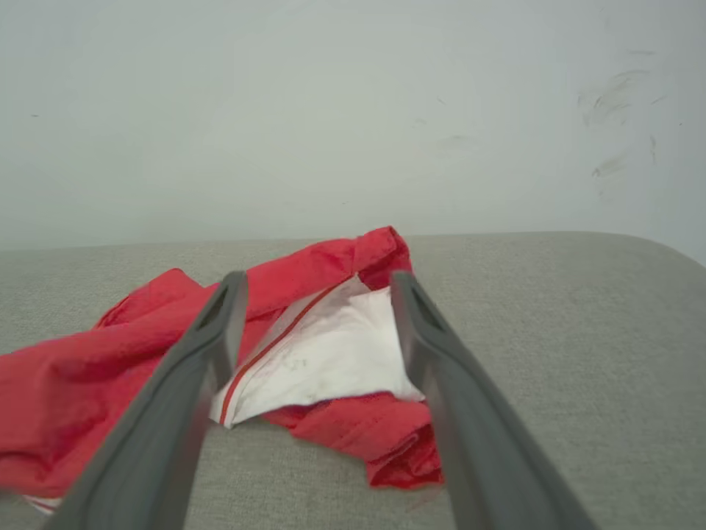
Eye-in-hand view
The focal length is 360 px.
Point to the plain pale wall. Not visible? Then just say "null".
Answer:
(287, 110)
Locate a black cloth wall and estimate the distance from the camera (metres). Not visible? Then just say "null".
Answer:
null
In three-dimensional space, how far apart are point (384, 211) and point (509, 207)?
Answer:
0.184 metres
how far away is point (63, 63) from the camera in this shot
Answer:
0.474 metres
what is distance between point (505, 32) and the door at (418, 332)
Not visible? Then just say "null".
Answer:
null
